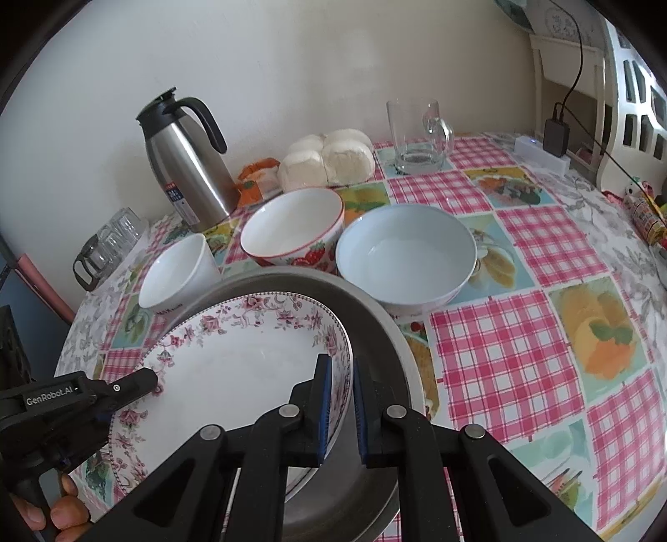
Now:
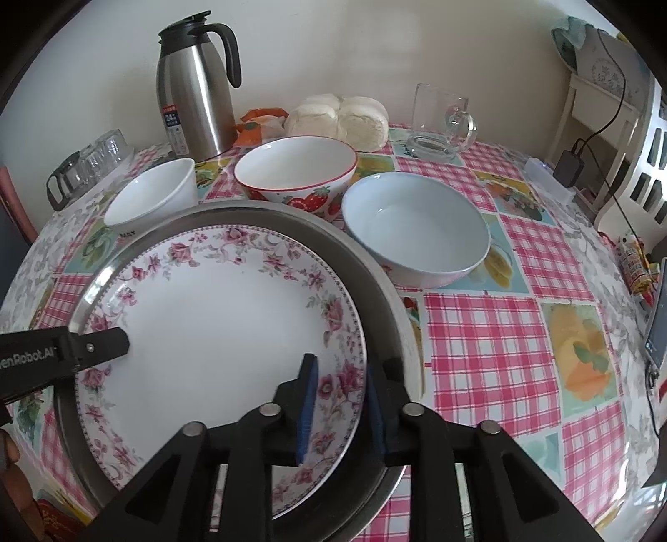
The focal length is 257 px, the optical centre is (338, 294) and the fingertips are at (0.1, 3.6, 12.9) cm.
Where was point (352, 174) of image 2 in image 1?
[342, 219]
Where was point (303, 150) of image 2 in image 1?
[295, 207]
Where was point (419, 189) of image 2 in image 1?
[403, 218]
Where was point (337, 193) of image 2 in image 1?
[332, 242]
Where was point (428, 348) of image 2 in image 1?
[438, 365]
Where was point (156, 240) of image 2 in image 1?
[189, 315]
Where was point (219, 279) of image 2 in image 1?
[244, 341]
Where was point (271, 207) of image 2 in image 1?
[278, 270]
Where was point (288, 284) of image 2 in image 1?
[298, 332]
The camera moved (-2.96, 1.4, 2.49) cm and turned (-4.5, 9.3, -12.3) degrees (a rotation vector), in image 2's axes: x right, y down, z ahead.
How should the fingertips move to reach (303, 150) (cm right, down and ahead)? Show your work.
Match in image 1: (295, 207)
Lens distortion: too large to triangulate
Depth by eye ≈ 24.2 cm
Right of the camera ≈ -3.7 cm
Down from the camera ≈ -15.4 cm
Offset = (right, down, depth) - fingertips = (-3.7, -15.4, 24.2) - (0.1, 3.6, 12.9) = (-3.8, -19.0, 11.3) cm
Between the fingers? no
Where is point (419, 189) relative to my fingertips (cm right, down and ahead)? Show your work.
Match in image 1: (403, 218)
Lens distortion: small
With the camera's turn undone = (403, 218) rotated by (4.5, -9.3, 12.3) degrees = (378, 210)
Parallax in x = 378 - 419 = -41 px
Pixels from centre = 378 - 338 = 40 px
Depth = (focal length * move right - pixels from centre * move ahead) / parallax = (257 * (-2.96) - 40 * 2.49) / (-41) = (-760.72 - 99.6) / (-41) = -860.32 / (-41) = 21.0 cm
Right of the camera ≈ 7.3 cm
Down from the camera ≈ -9.4 cm
Offset = (right, down, depth) - fingertips = (7.3, -9.4, 21.0) - (0.1, 3.6, 12.9) = (7.2, -13.0, 8.1) cm
Between the fingers? no
